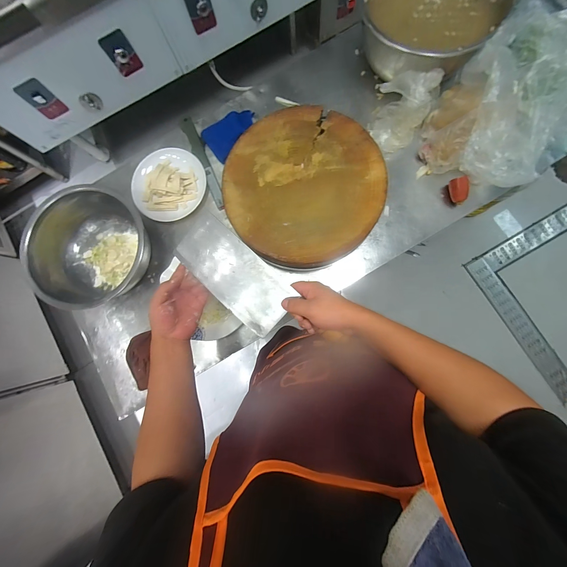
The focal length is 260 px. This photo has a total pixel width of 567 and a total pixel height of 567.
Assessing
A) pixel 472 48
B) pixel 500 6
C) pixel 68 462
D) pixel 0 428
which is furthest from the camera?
pixel 68 462

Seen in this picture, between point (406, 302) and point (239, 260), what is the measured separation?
1257 millimetres

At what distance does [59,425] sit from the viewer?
1.292 meters

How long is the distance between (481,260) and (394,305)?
515 mm

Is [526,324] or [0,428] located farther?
[526,324]

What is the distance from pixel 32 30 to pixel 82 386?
5.247ft

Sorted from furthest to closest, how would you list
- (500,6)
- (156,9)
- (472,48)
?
(156,9)
(500,6)
(472,48)

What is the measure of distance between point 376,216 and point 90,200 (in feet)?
2.209

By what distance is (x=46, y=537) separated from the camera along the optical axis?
122.2cm

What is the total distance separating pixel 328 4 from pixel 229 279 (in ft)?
5.586

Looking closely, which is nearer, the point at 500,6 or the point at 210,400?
the point at 500,6

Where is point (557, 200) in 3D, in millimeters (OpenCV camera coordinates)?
(1471, -445, 1374)

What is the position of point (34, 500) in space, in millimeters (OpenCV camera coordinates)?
(-1201, 1044, 1233)

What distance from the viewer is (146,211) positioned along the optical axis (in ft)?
2.194

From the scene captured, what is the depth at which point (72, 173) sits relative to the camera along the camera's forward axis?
168.6 centimetres

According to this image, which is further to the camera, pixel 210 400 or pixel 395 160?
pixel 210 400

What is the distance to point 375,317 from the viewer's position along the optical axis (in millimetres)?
367

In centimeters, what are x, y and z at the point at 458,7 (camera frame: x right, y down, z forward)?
(40.0, -63.2, 58.7)

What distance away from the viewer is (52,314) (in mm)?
1439

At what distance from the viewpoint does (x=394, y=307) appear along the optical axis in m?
1.445

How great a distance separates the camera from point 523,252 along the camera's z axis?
1.381m

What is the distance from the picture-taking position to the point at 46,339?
1.346 m

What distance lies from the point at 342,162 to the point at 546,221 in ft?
5.018
